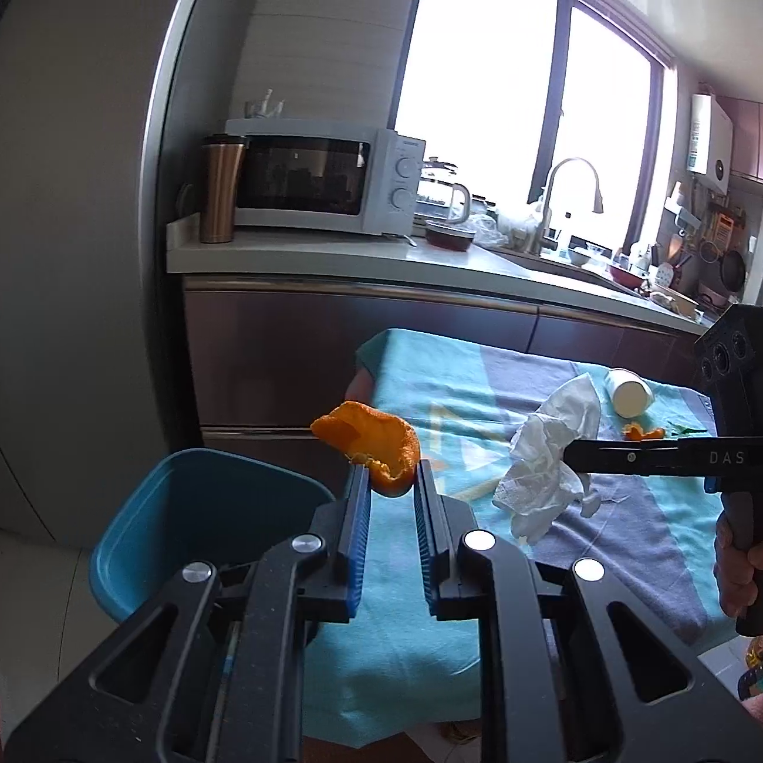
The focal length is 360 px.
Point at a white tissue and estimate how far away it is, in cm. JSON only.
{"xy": [539, 486], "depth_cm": 17.1}
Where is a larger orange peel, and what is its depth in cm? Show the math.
Location: (375, 438)
Edges: (354, 462), (397, 416)
Size in pixels = sqrt((397 - 354)**2 + (462 - 416)**2) = 63 px
Actual size ~ 2.5 cm
Depth = focal length * actual size / size in pixels = 360 * 2.5 / 63 = 14.3 cm
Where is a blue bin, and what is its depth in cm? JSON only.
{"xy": [216, 507], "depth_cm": 34.0}
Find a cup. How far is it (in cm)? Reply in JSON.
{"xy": [630, 393], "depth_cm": 41.5}
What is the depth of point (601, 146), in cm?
123.5
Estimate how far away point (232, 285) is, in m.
0.562
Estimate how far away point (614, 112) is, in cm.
114.2
